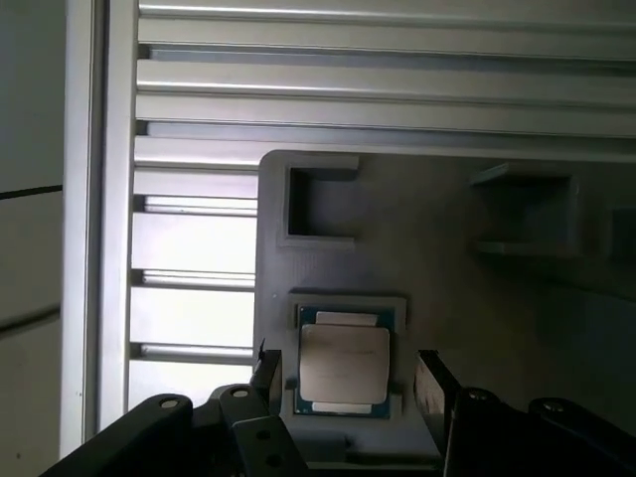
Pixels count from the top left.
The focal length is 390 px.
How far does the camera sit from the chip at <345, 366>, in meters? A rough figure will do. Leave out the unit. 0.19
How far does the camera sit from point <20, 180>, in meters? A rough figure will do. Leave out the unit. 1.05
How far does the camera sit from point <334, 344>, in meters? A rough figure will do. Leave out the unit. 0.19
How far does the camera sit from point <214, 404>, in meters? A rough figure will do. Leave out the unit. 0.11
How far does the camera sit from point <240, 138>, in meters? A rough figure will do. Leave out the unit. 0.21
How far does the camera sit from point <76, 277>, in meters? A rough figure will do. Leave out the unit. 0.21
